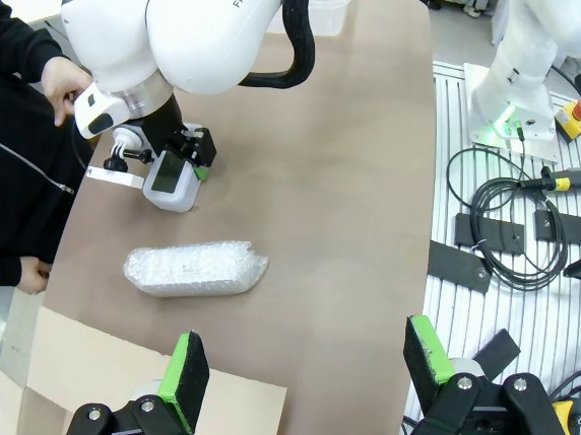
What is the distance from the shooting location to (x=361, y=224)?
0.52m

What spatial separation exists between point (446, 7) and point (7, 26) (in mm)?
2279

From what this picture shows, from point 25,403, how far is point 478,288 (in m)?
0.76

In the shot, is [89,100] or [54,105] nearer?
[89,100]

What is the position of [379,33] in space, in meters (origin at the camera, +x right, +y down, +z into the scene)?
(0.179, -0.369, 0.660)

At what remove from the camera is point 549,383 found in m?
0.52

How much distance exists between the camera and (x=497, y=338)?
1.835 feet

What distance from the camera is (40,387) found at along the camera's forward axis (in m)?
0.37

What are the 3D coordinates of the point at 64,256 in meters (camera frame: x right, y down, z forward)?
(-0.389, 0.064, 0.549)

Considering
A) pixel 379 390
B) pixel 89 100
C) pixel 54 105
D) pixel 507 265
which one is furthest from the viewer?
pixel 507 265

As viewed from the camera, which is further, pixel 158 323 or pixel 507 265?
pixel 507 265

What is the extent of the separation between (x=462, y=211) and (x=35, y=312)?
1856 mm

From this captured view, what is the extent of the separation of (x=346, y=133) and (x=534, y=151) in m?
0.46

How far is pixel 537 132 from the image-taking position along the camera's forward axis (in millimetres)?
674

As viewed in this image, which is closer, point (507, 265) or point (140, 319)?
point (140, 319)

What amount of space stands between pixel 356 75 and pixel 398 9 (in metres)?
0.24

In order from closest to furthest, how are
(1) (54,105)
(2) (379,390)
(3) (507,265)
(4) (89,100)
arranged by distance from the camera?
1. (4) (89,100)
2. (2) (379,390)
3. (1) (54,105)
4. (3) (507,265)

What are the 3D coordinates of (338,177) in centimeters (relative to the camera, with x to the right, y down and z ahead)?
(7.3, -6.0, 55.3)

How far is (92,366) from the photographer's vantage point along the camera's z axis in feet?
1.21

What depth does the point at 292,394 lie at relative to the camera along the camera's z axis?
1.465 ft

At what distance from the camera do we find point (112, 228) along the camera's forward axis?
55.8 centimetres

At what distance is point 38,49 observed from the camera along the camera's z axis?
0.47 meters

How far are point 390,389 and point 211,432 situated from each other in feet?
0.78
